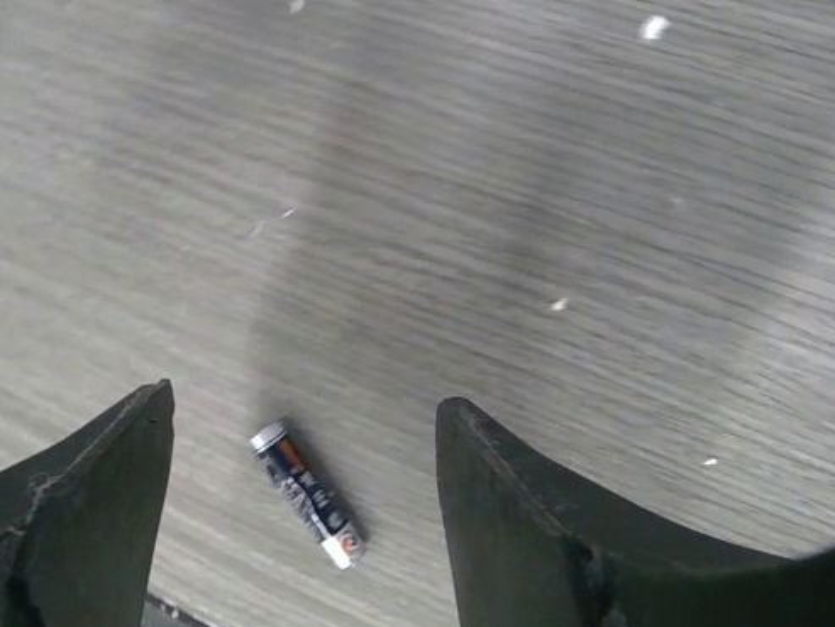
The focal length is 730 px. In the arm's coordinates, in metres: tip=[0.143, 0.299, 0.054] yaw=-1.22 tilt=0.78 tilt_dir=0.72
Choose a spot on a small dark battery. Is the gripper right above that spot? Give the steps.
Small dark battery: at (273, 448)
Spot straight below the gripper: (359, 368)
Offset right in the picture ≈ -0.022 m
Offset up in the picture ≈ -0.023 m
Picture right, in the arm's axes = (cos(yaw), sin(yaw)) = (cos(-1.22), sin(-1.22)) = (0.344, -0.939)
Picture up, in the arm's axes = (-sin(yaw), cos(yaw)) = (0.939, 0.344)
Move = offset right · picture right + offset up · picture up = -0.022 · (0.344, -0.939) + (-0.023) · (0.939, 0.344) = (-0.029, 0.013) m
Target = tip + move = (0.143, 0.299) + (-0.029, 0.013) = (0.114, 0.312) m
Distance to move = √((-0.029)² + 0.013²) = 0.032 m
Lined up (within 0.02 m)? 0.032 ≥ 0.02, so no
